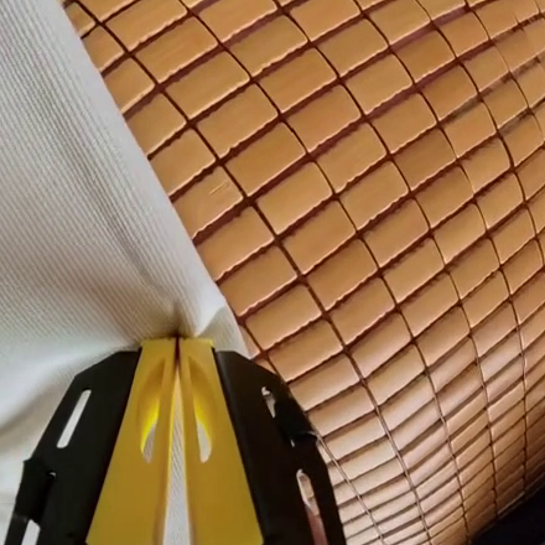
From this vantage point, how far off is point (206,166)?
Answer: Approx. 164 mm
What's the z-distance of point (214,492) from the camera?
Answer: Approx. 62 mm
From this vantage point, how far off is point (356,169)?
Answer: Approx. 182 mm
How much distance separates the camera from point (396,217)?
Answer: Approx. 191 mm
